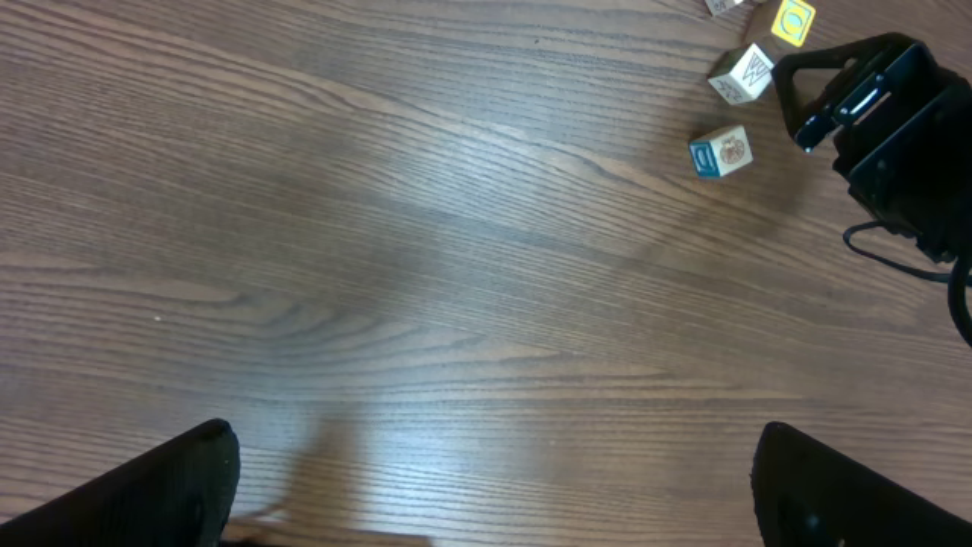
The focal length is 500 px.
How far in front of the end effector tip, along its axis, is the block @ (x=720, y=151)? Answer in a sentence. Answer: The block @ (x=720, y=151) lies ahead of the gripper tips, along the gripper axis, by 307 mm.
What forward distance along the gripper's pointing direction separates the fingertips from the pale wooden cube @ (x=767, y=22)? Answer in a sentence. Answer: The along-axis distance from the fingertips to the pale wooden cube @ (x=767, y=22) works out to 347 mm.
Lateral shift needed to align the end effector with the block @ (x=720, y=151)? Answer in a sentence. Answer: The TCP must translate sideways to align with the block @ (x=720, y=151), by 177 mm right.
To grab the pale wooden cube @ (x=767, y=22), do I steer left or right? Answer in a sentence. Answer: The pale wooden cube @ (x=767, y=22) is positioned to the gripper's right.
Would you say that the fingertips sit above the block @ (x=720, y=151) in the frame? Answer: No.
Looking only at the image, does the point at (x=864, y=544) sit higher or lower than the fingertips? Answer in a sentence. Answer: The point at (x=864, y=544) is lower in the image.
